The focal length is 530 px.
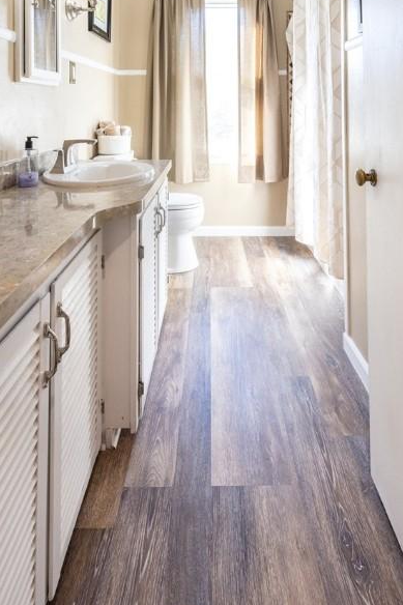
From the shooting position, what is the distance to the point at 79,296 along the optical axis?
1.34m

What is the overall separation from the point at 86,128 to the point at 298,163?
5.47 feet

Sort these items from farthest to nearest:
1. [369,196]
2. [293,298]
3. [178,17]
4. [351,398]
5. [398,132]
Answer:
[178,17]
[293,298]
[351,398]
[369,196]
[398,132]

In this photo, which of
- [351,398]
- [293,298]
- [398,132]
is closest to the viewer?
[398,132]

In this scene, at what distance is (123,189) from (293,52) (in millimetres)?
2730

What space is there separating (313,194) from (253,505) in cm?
246

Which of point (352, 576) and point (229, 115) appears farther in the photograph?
point (229, 115)

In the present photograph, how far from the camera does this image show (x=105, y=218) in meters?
1.47

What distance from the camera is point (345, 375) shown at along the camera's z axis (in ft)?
7.54

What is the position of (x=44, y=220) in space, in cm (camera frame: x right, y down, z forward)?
(-40, -21, 133)

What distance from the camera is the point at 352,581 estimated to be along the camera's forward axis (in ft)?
4.25

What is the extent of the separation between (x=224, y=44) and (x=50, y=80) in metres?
2.64

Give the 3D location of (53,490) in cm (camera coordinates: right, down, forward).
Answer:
(-31, 39, 113)

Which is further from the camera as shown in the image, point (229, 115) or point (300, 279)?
point (229, 115)

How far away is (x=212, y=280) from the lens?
3.63m

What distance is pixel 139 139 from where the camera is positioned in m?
4.51

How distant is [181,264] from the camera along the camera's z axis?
375 cm

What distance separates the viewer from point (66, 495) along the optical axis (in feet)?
4.21

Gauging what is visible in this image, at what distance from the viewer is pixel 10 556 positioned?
894mm

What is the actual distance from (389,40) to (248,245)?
129 inches

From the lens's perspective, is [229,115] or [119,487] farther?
[229,115]

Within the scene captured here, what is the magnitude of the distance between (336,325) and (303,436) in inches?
42.6

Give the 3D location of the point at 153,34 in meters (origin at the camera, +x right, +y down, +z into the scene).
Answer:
(-0.40, -2.22, 4.26)
